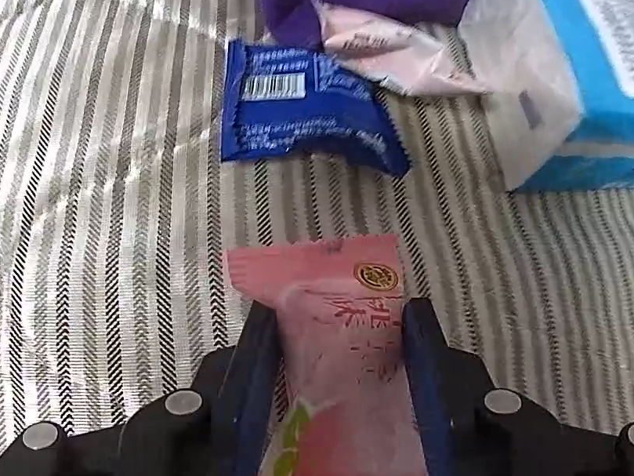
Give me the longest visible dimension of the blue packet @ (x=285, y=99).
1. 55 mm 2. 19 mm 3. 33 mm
1
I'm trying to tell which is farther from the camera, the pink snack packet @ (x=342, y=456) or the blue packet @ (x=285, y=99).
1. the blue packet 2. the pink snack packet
1
